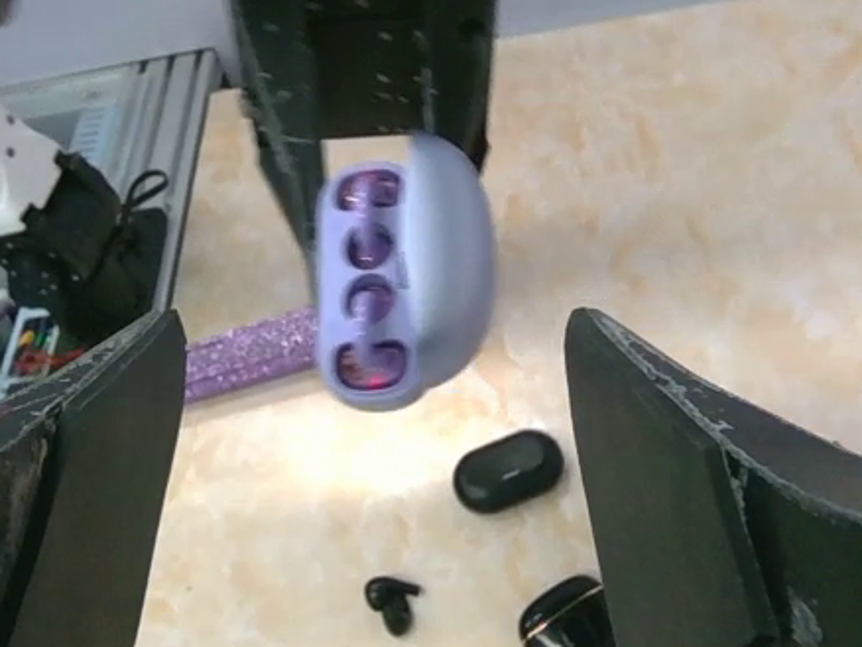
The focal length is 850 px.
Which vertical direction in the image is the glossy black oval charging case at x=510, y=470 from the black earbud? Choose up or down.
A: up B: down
A

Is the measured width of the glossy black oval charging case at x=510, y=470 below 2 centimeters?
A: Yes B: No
B

